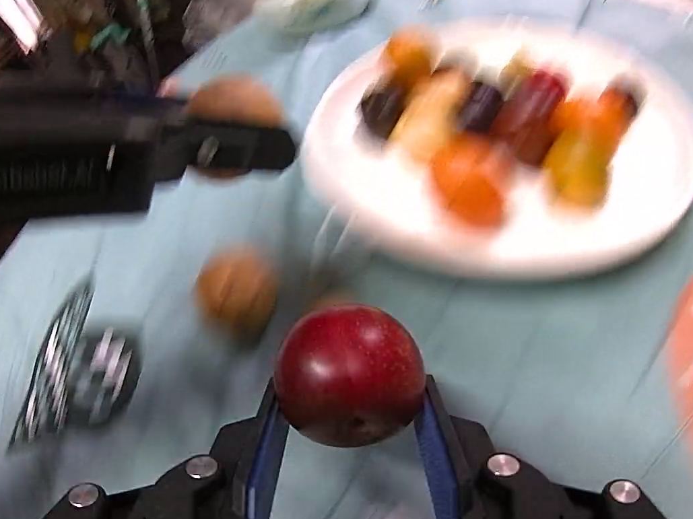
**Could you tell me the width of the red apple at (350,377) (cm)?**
4.0 centimetres wide.

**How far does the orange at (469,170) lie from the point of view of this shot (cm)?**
It's roughly 18.4 centimetres from the lens.

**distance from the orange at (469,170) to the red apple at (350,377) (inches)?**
Close to 5.0 inches.

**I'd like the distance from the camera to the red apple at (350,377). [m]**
Roughly 0.100 metres.

